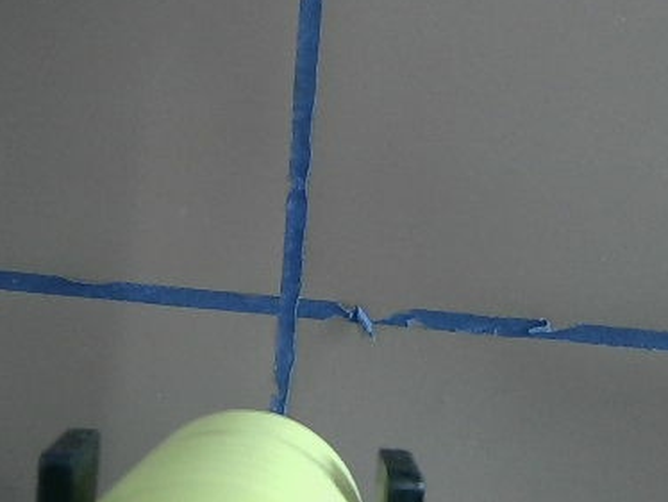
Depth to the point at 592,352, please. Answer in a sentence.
It's 41.2 cm away.
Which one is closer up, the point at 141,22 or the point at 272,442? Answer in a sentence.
I'd say the point at 272,442.
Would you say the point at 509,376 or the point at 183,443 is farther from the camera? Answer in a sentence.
The point at 509,376 is deeper.
